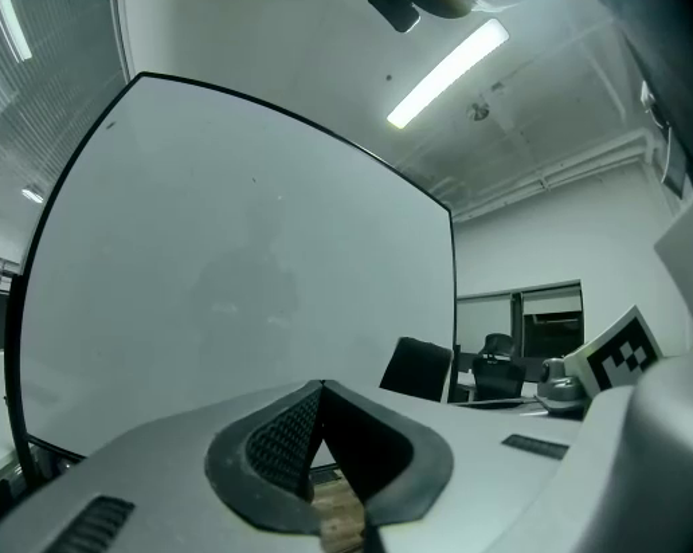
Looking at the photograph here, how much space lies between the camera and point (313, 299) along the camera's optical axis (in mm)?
374

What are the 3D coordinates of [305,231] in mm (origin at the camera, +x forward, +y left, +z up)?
(388, 79, 89)

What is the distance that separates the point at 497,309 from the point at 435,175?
197.5 cm

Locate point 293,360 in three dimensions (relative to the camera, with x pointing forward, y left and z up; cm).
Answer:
(33.1, 9.1, -14.8)

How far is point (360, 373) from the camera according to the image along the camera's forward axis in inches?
16.02

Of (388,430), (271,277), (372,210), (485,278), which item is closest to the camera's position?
(388,430)

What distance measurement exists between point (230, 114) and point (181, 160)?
0.161 metres

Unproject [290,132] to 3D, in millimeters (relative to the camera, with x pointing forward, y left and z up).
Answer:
(407, 123, 340)

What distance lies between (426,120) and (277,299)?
2619mm

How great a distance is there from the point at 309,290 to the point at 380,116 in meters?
2.421

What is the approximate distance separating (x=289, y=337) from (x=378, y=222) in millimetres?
354

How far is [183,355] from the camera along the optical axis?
23.3 centimetres

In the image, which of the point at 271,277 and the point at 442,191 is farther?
the point at 442,191

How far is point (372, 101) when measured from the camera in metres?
1.780

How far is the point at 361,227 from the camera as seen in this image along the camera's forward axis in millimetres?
477

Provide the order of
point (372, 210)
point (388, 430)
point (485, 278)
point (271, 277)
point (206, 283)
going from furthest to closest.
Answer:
1. point (485, 278)
2. point (372, 210)
3. point (271, 277)
4. point (206, 283)
5. point (388, 430)

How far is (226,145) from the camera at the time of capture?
317 mm

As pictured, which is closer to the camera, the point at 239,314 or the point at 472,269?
the point at 239,314

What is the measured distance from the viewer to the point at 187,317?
0.808 feet

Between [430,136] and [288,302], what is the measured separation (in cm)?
269.0

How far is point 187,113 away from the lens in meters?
0.274

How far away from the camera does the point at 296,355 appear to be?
335 mm

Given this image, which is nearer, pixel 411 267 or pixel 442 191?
pixel 411 267
